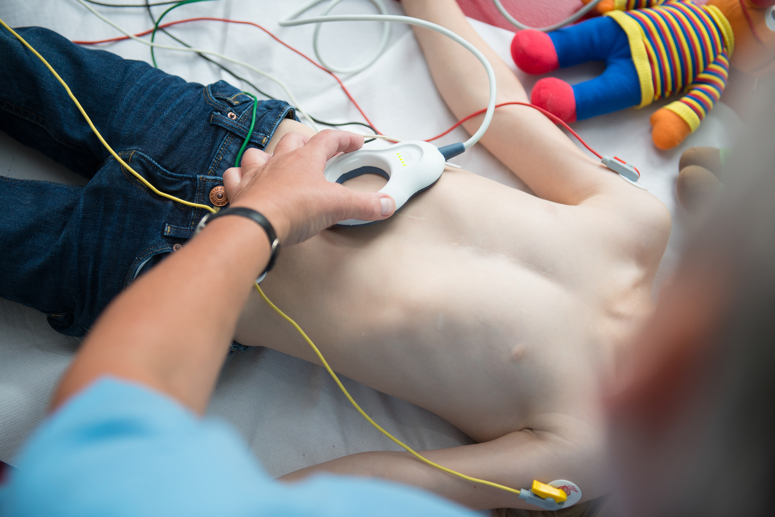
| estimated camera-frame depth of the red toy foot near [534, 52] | 55.9 cm |
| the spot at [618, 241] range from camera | 44.1 cm |
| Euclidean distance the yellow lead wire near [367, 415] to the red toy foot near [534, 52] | 40.3 cm |
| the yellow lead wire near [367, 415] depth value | 41.8 cm |
